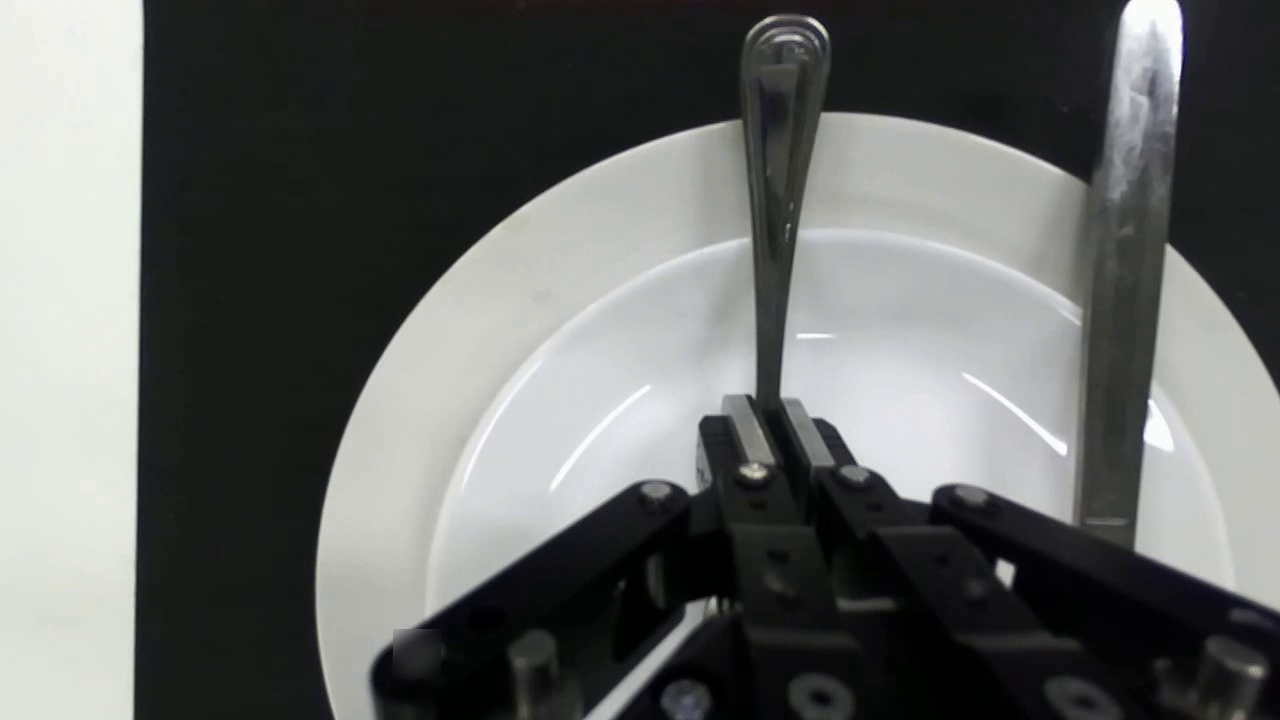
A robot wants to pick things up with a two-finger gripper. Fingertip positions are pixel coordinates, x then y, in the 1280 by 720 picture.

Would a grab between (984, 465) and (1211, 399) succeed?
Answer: Yes

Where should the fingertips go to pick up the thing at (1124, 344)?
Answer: [[1023, 317], [1201, 318]]

